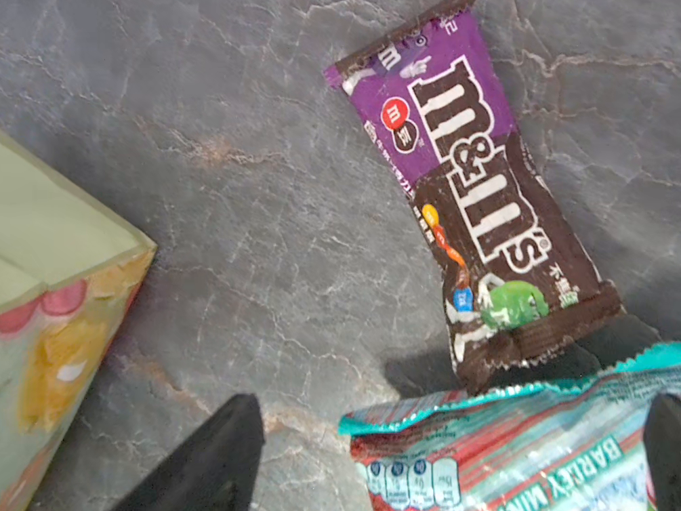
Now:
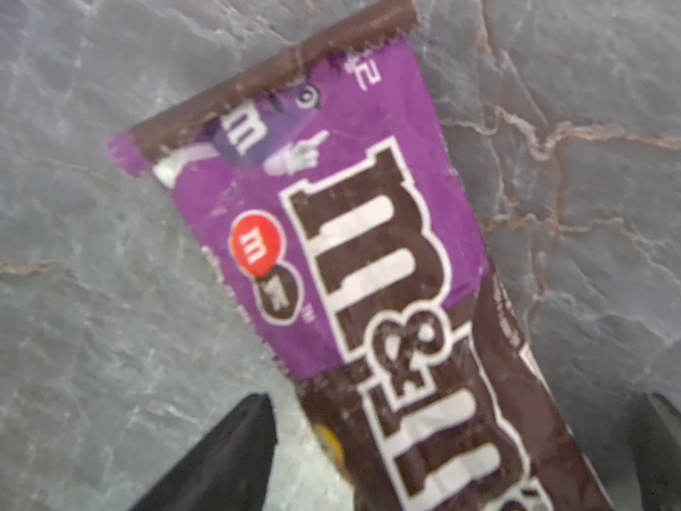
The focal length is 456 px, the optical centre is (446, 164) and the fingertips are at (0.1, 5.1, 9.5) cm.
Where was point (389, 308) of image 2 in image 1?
[462, 137]
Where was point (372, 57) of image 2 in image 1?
[453, 19]
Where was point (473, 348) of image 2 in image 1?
[506, 157]
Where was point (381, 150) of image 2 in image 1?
[458, 62]
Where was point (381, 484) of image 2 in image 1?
[457, 222]
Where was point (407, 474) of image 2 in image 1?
[471, 216]
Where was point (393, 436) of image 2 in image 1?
[464, 198]
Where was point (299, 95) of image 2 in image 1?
[417, 40]
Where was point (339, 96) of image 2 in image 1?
[437, 39]
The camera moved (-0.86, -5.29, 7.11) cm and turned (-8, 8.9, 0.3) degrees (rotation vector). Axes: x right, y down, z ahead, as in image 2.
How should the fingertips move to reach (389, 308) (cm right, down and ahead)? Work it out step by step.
Match in image 1: (462, 137)
Lens distortion: small
With the camera's turn undone = (462, 137) rotated by (8, -8.9, -0.3) degrees = (390, 72)
Parallax in y = 72 - 308 = -236 px
Pixels from centre = 72 - 164 = -92 px
Depth = (focal length * move down - pixels from centre * move ahead) / parallax = (456 * (-5.29) - (-92) * 7.11) / (-236) = (-2412.24 - (-654.12)) / (-236) = -1758.12 / (-236) = 7.4 cm
Right of the camera ≈ -0.9 cm
Down from the camera ≈ 2.2 cm
Offset = (right, down, depth) - fingertips = (-0.9, 2.2, 7.4) - (0.1, 5.1, 9.5) = (-1.0, -2.9, -2.1) cm
Is that point where the fingertips would close? no
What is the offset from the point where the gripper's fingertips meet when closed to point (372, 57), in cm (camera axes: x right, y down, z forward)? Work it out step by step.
Match in image 1: (453, 19)
Lens distortion: small, but non-square pixels can throw off triangulation
Estimated depth ≈ 8.5 cm
Right of the camera = (x - centre x) * depth / focal length = (372 - 446) * 8.5 / 456 = -1.4 cm
Down from the camera = (y - centre y) * depth / focal length = (57 - 164) * 8.5 / 456 = -2.0 cm
Offset = (right, down, depth) - fingertips = (-1.4, -2.0, 8.5) - (0.1, 5.1, 9.5) = (-1.5, -7.1, -1.0) cm
Is that point where the fingertips would close? no
